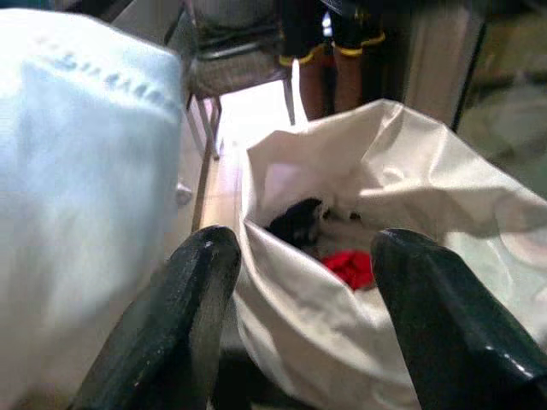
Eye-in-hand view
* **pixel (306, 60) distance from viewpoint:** 1205 mm
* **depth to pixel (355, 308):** 339 mm
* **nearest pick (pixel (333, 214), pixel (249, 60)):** pixel (333, 214)
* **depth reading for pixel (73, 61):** 129 mm
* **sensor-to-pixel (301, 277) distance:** 362 mm
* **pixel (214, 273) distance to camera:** 76 mm
